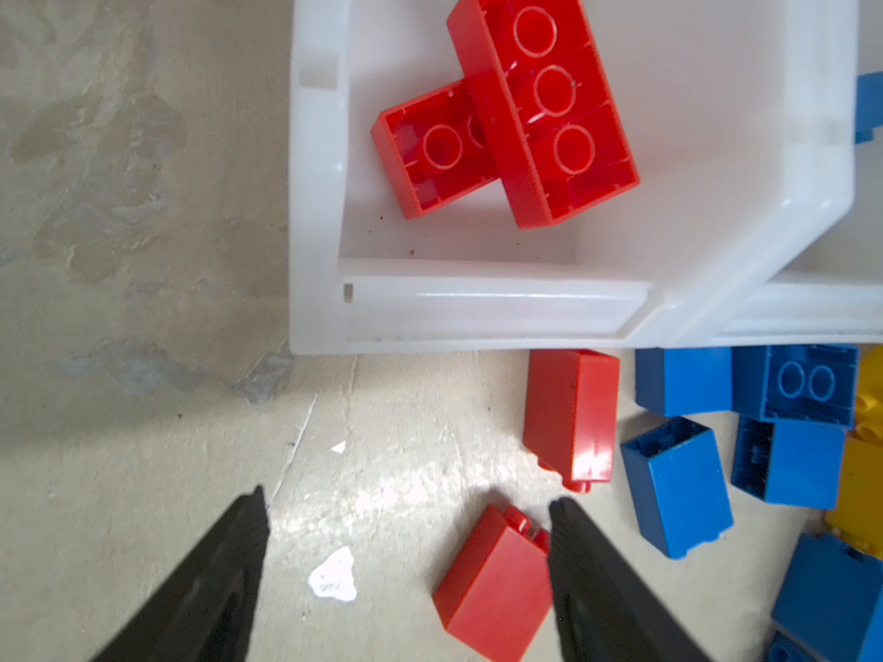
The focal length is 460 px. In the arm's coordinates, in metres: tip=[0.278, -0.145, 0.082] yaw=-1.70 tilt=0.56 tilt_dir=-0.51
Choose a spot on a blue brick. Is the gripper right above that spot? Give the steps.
Blue brick: pixel (673, 459)
Where the gripper would land: (360, 429)
Error right in the picture ≈ 0.119 m
Error up in the picture ≈ -0.016 m
Picture right, in the arm's axes = (cos(yaw), sin(yaw)) = (cos(-1.70), sin(-1.70)) = (-0.129, -0.992)
Picture up, in the arm's axes = (-sin(yaw), cos(yaw)) = (0.992, -0.129)
Move = error right × picture right + error up × picture up = 0.119 × (-0.129, -0.992) + (-0.016) × (0.992, -0.129) = (-0.031, -0.116) m
Goal = tip + move = (0.278, -0.145) + (-0.031, -0.116) = (0.247, -0.261) m
Distance to move = √((-0.031)² + (-0.116)²) = 0.120 m
Lined up (within 0.02 m)? 0.120 ≥ 0.02, so no
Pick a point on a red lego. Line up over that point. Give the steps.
Red lego: pixel (572, 376)
Where the gripper would land: (360, 429)
Error right in the picture ≈ 0.067 m
Error up in the picture ≈ 0.019 m
Picture right, in the arm's axes = (cos(yaw), sin(yaw)) = (cos(-1.70), sin(-1.70)) = (-0.129, -0.992)
Picture up, in the arm's axes = (-sin(yaw), cos(yaw)) = (0.992, -0.129)
Move = error right × picture right + error up × picture up = 0.067 × (-0.129, -0.992) + 0.019 × (0.992, -0.129) = (0.010, -0.069) m
Goal = tip + move = (0.278, -0.145) + (0.010, -0.069) = (0.288, -0.214) m
Distance to move = √(0.010² + (-0.069)²) = 0.070 m
Lined up to begin with (within 0.02 m)? 0.070 ≥ 0.02, so no
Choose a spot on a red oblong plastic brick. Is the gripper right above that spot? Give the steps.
Red oblong plastic brick: pixel (516, 23)
Where the gripper would land: (360, 429)
Error right in the picture ≈ 0.038 m
Error up in the picture ≈ 0.115 m
Picture right, in the arm's axes = (cos(yaw), sin(yaw)) = (cos(-1.70), sin(-1.70)) = (-0.129, -0.992)
Picture up, in the arm's axes = (-sin(yaw), cos(yaw)) = (0.992, -0.129)
Move = error right × picture right + error up × picture up = 0.038 × (-0.129, -0.992) + 0.115 × (0.992, -0.129) = (0.109, -0.053) m
Goal = tip + move = (0.278, -0.145) + (0.109, -0.053) = (0.387, -0.198) m
Distance to move = √(0.109² + (-0.053)²) = 0.121 m
Lined up (within 0.02 m)? 0.121 ≥ 0.02, so no
